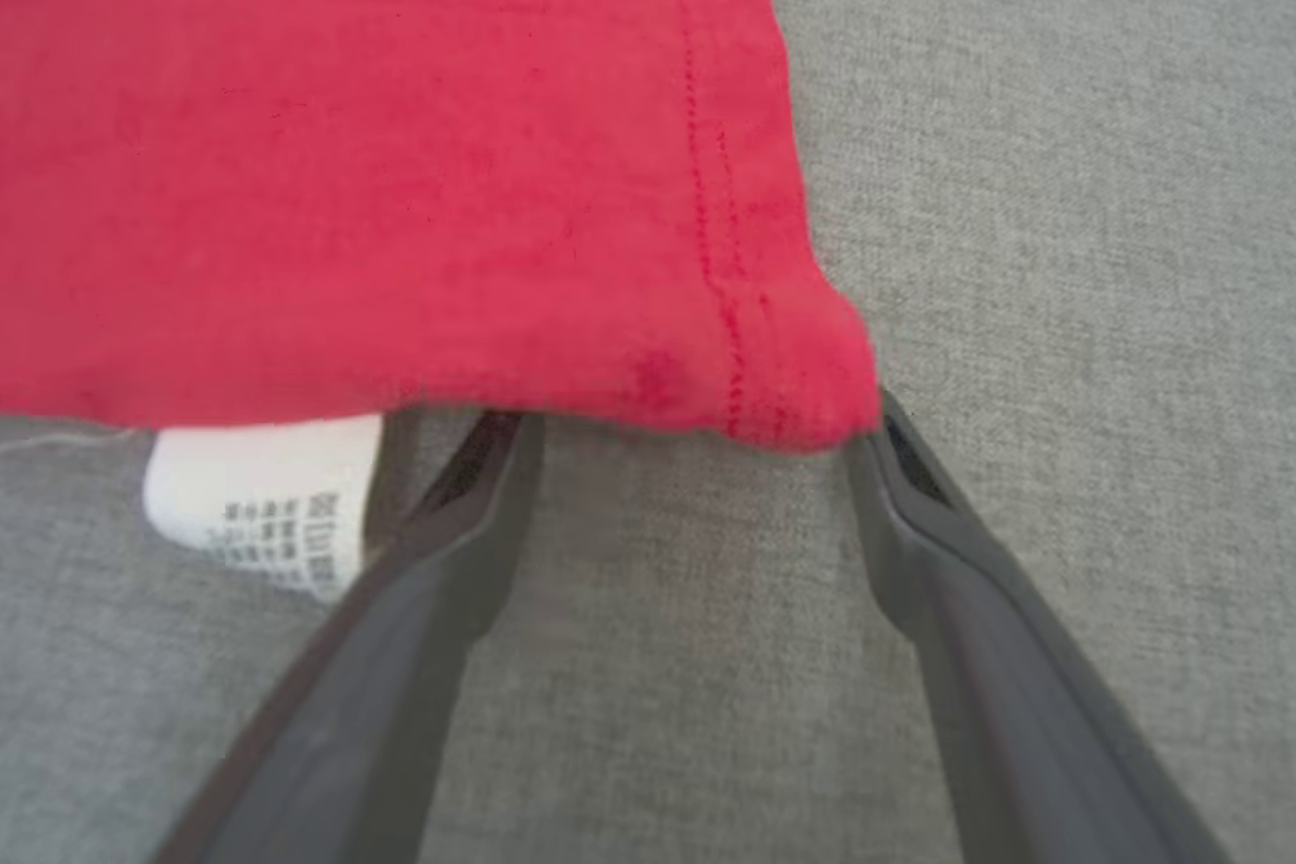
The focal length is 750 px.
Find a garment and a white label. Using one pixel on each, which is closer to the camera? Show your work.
Garment: at (262, 101), depth ~ 11.3 cm
White label: at (256, 487), depth ~ 8.6 cm
Depths: 8.6 < 11.3
Answer: white label
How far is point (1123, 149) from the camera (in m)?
0.137
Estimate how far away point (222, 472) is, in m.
0.087
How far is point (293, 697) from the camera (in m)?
0.063
